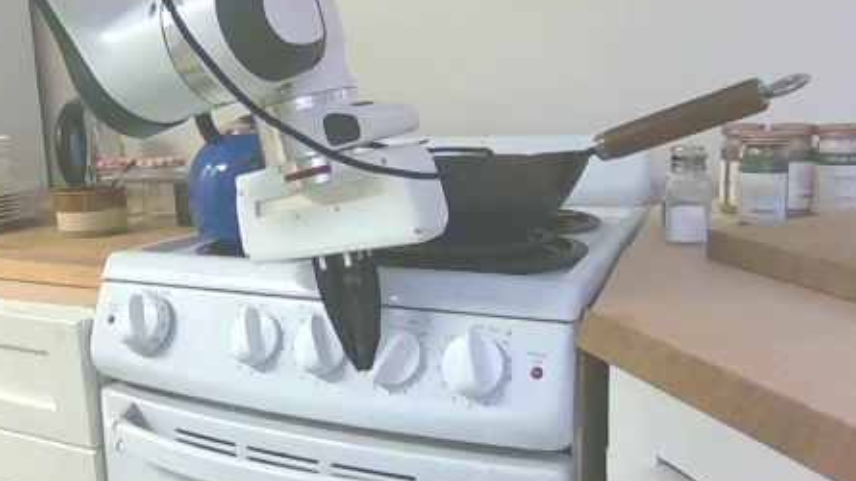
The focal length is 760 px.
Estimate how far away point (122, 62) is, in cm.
51.9
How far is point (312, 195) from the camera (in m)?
0.61
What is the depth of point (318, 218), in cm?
60.4
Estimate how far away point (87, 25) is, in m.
0.53
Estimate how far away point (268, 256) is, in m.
0.65
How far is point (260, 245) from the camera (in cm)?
65.4
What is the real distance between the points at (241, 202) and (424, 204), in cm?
18.6
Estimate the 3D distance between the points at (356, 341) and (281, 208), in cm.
12.5
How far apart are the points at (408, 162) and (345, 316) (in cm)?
14.7
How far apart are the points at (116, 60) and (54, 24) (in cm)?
5.2
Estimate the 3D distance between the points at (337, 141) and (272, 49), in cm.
9.4
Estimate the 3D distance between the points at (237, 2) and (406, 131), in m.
0.16
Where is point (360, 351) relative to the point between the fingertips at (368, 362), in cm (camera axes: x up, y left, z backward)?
1.2, 0.7, 1.3
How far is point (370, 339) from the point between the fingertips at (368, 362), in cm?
2.5
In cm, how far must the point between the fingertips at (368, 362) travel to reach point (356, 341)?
2.5
